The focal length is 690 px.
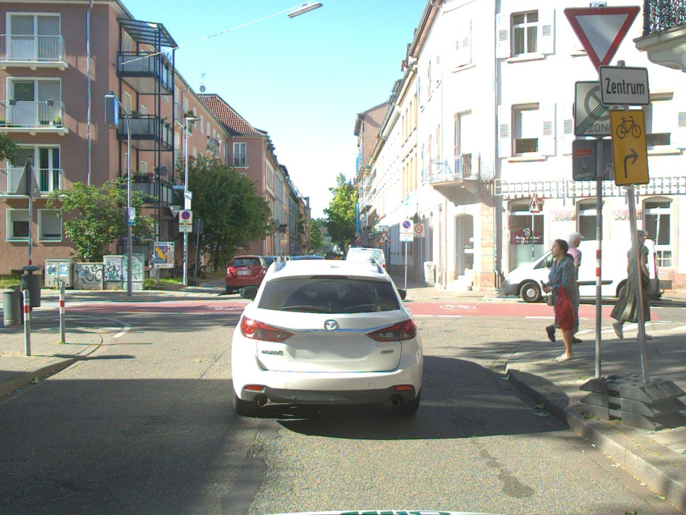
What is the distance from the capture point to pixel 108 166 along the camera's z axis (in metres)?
31.4

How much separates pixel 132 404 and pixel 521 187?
22350mm

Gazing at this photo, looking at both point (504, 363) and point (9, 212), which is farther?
point (9, 212)

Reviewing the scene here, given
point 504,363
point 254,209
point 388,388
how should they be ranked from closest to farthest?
point 388,388, point 504,363, point 254,209

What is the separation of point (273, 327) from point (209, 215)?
35344 millimetres

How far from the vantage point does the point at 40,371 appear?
8.72 m

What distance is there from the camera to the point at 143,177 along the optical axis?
3271 cm

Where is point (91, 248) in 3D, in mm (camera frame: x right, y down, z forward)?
(-10497, -348, 29228)

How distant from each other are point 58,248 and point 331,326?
28.6m

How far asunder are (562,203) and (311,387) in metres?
22.9

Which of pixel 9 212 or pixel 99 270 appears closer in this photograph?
pixel 99 270

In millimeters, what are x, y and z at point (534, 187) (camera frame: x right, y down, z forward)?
(7530, -2614, 26971)

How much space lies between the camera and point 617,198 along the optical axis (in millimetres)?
25877

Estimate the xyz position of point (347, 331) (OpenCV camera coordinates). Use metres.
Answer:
(0.04, 0.58, 5.74)

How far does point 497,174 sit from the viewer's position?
90.1 ft

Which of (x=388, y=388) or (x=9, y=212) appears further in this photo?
(x=9, y=212)

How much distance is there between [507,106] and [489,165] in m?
2.33

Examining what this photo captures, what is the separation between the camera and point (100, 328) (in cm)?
1366

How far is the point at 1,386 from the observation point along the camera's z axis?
25.4ft

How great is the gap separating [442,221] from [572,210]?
22.6 feet

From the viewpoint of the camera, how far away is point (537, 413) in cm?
686

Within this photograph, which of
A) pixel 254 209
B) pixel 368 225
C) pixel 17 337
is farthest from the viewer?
pixel 368 225

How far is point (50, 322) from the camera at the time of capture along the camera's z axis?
14.6 metres
